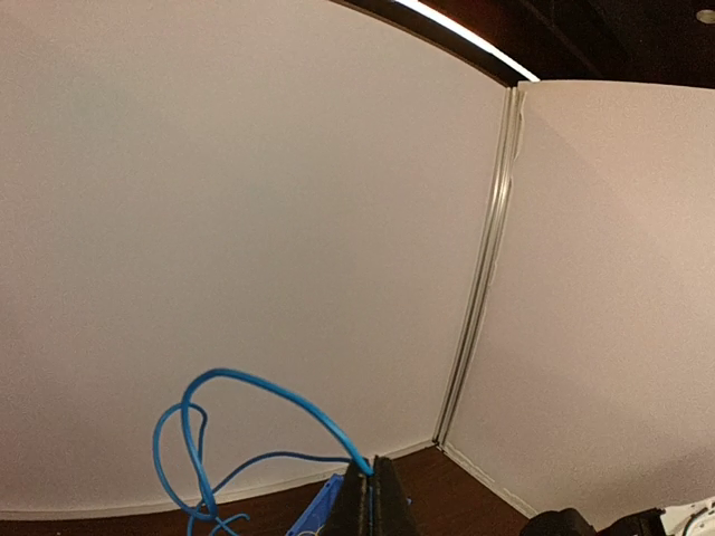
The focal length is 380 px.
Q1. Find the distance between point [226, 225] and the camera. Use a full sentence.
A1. Point [226, 225] sits 21.6 in from the camera.

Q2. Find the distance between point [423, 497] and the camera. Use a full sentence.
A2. Point [423, 497] sits 28.8 in from the camera.

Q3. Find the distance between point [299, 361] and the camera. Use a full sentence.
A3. Point [299, 361] sits 26.8 in from the camera.

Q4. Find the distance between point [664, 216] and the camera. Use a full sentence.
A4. Point [664, 216] sits 21.2 in from the camera.

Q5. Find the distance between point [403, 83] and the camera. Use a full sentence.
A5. Point [403, 83] sits 25.8 in from the camera.

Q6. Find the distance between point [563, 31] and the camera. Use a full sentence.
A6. Point [563, 31] sits 101.7 in from the camera.

